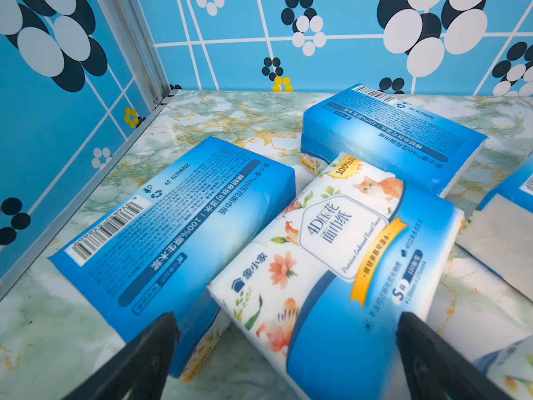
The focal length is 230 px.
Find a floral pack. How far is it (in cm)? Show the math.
Pixel: (343, 264)
Endpoints: (277, 370), (446, 201)
Span in pixels = √((446 - 277)² + (370 - 201)²) = 239 px
True span ≈ 13.0 cm
Distance = focal length · true span / span in pixels = 230 · 13.0 / 239 = 12.5 cm
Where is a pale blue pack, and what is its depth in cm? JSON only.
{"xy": [145, 259], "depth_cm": 12.4}
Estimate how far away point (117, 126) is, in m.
0.375
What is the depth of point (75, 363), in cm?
15.3
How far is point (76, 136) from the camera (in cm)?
31.1
